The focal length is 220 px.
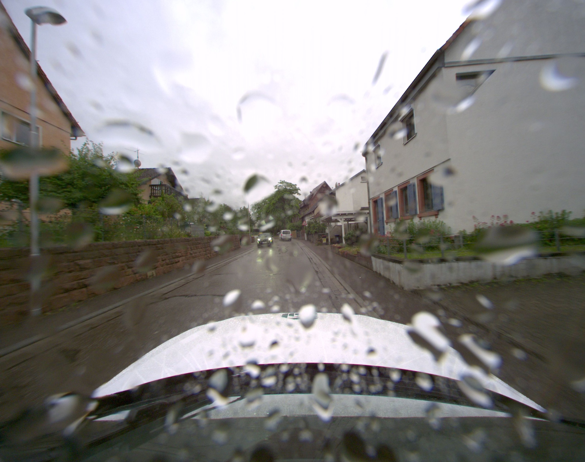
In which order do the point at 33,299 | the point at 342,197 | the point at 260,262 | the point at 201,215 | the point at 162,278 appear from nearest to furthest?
the point at 33,299 → the point at 162,278 → the point at 260,262 → the point at 201,215 → the point at 342,197

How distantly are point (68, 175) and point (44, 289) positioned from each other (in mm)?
5439

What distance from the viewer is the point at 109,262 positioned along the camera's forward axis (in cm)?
647

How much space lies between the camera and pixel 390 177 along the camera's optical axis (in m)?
11.6

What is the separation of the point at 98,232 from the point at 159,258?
2283mm

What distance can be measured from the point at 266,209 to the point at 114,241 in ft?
230

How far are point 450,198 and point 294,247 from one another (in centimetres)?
1420

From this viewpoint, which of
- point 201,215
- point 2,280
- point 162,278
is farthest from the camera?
point 201,215

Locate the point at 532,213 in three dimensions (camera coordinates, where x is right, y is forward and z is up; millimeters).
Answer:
(7677, 7119, 516)

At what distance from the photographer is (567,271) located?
495 cm

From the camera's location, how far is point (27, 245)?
16.9ft

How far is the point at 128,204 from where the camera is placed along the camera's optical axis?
9405 mm

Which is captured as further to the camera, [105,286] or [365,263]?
[365,263]

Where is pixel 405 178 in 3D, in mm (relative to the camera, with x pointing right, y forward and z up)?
(5017, 10123, 2326)

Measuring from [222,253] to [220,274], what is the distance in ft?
29.2

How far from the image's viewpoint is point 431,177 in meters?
8.12

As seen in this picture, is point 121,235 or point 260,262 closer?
point 121,235

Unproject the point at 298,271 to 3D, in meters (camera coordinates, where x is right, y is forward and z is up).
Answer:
(0.06, 8.36, -1.56)

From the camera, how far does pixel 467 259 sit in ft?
16.7

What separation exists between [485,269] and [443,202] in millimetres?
3288

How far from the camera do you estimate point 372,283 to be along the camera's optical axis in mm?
5907

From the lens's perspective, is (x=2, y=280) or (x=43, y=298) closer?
(x=2, y=280)

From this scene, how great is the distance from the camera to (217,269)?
1011 centimetres
